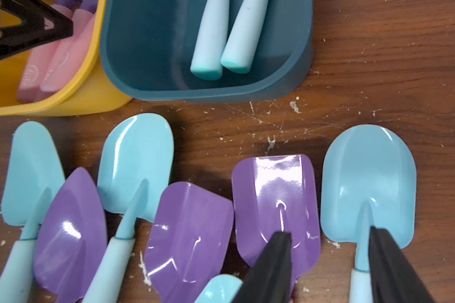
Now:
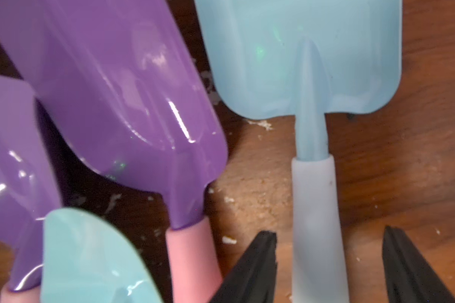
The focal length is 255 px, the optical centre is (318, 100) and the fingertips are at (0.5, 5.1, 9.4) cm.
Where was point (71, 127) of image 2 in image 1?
[244, 230]
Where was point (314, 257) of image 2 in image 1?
out of view
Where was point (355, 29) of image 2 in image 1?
[391, 203]
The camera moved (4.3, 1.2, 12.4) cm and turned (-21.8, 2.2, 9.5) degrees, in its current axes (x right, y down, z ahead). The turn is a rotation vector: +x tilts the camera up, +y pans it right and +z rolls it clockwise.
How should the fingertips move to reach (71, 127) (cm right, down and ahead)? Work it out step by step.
In image 1: (244, 230)
Lens distortion: small
With the camera's turn undone = (244, 230) rotated by (21.8, -2.2, -9.5) degrees = (255, 134)
Disparity in x = 255 - 71 = 184 px
Pixels from centre = 255 - 318 = -63 px
Depth = (focal length * move right - pixels from centre * move ahead) / disparity = (255 * 4.3 - (-63) * 12.4) / 184 = (1096.5 - (-781.2)) / 184 = 1877.7 / 184 = 10.2 cm
Right of the camera = (x - centre x) * depth / focal length = (71 - 318) * 10.2 / 255 = -9.9 cm
Down from the camera = (y - centre y) * depth / focal length = (127 - 100) * 10.2 / 255 = 1.1 cm
From the fingertips = (right, down, depth) - fingertips = (-9.9, 1.1, 10.2) - (0.5, 5.1, 9.4) = (-10.4, -4.0, 0.8) cm
Between the fingers? no
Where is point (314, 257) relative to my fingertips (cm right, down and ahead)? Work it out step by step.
In image 1: out of view, so can't triangulate
Depth ≈ 9.8 cm
Right of the camera ≈ -0.1 cm
Down from the camera ≈ 5.6 cm
From the fingertips = (right, down, depth) - fingertips = (-0.1, 5.6, 9.8) - (0.5, 5.1, 9.4) = (-0.6, 0.5, 0.4) cm
Between the fingers? yes
